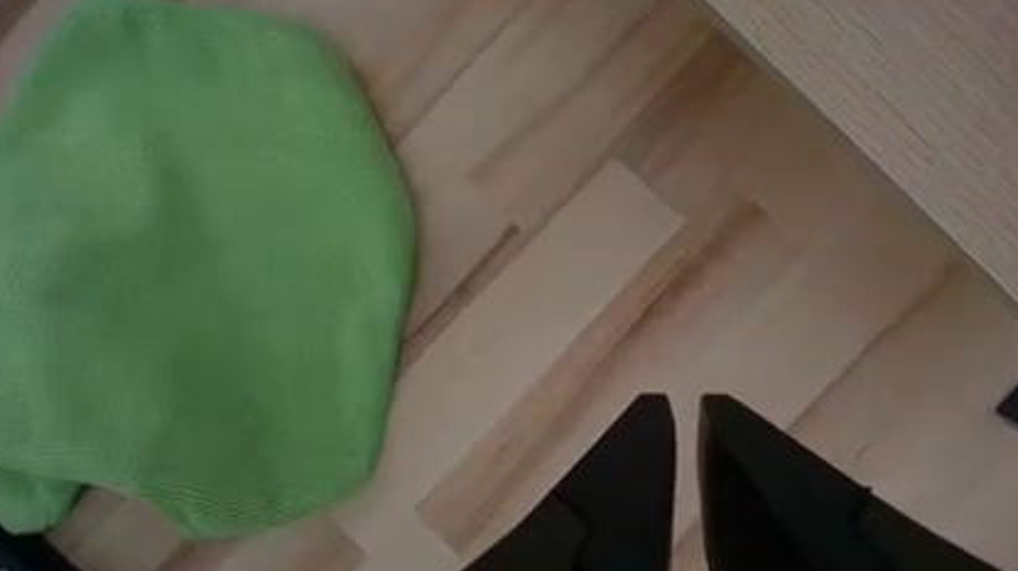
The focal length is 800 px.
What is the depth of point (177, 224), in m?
0.336
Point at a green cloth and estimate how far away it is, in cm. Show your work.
Position in the image: (138, 344)
Endpoints: (84, 484), (315, 41)
Size in the image = √((315 − 84)² + (484 − 41)²) = 500 px
True size ≈ 19.3 cm
Distance = focal length × true size / size in the image = 800 × 19.3 / 500 = 30.9 cm
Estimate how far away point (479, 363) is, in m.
0.345
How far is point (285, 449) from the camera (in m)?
0.332
